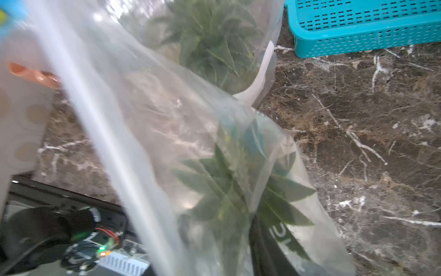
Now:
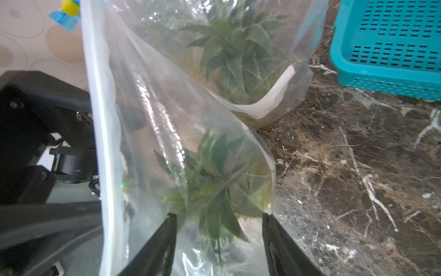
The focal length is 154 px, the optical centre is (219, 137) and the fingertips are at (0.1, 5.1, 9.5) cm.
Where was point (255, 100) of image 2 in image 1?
[248, 85]
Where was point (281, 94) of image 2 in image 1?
[265, 74]
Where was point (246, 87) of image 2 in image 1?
[238, 72]
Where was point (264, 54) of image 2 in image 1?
[249, 30]
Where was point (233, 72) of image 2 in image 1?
[222, 59]
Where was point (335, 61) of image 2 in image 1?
[297, 33]
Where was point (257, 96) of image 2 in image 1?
[250, 79]
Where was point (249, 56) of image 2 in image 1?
[232, 37]
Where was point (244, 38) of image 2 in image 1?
[225, 19]
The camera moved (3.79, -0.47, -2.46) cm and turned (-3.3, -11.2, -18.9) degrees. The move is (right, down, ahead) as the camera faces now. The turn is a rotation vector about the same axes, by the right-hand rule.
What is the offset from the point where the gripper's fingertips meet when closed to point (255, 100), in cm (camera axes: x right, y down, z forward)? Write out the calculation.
In image 1: (248, 85)
Lens distortion: small
With the camera's turn undone = (248, 85) rotated by (3.3, 11.2, 18.9) degrees = (300, 90)
Parallax in x = 300 - 255 = 45 px
Pixels from centre = 300 - 219 = 81 px
Depth = (focal length · move right - pixels from centre · move ahead) / parallax = (154 · 3.79 - 81 · (-2.46)) / 45 = (583.66 - (-199.26)) / 45 = 782.92 / 45 = 17.4 cm
Right of the camera ≈ 4.1 cm
Down from the camera ≈ -3.8 cm
From the fingertips = (right, down, depth) - fingertips = (4.1, -3.8, 17.4) - (0.1, 5.1, 9.5) = (4.0, -8.9, 7.9) cm
Is that point where the fingertips would close? no
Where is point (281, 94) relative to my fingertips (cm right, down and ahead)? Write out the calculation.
In image 1: (265, 74)
Lens distortion: small
With the camera's turn undone = (265, 74) rotated by (3.3, 11.2, 18.9) degrees = (324, 83)
Parallax in x = 324 - 281 = 43 px
Pixels from centre = 324 - 219 = 105 px
Depth = (focal length · move right - pixels from centre · move ahead) / parallax = (154 · 3.79 - 105 · (-2.46)) / 43 = (583.66 - (-258.3)) / 43 = 841.96 / 43 = 19.6 cm
Right of the camera ≈ 7.9 cm
Down from the camera ≈ -5.0 cm
From the fingertips = (right, down, depth) - fingertips = (7.9, -5.0, 19.6) - (0.1, 5.1, 9.5) = (7.8, -10.1, 10.1) cm
Is that point where the fingertips would close? no
